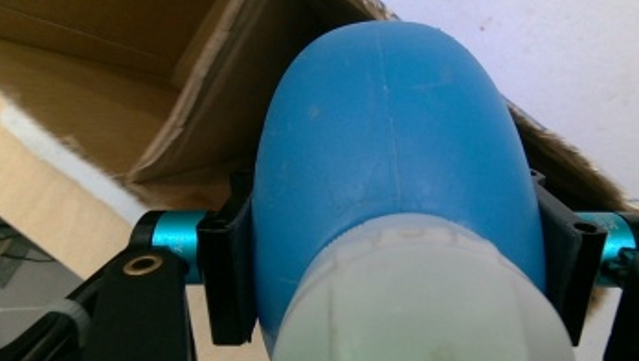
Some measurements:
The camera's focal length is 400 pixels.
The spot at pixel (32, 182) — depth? 37.2 centimetres
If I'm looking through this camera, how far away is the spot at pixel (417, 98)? 8.5 centimetres
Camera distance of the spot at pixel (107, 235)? 36.6 centimetres
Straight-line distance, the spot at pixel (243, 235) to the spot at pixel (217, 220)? 0.6 centimetres
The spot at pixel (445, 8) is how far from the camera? 26.6 centimetres
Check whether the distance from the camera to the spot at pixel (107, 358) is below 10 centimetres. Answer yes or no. Yes
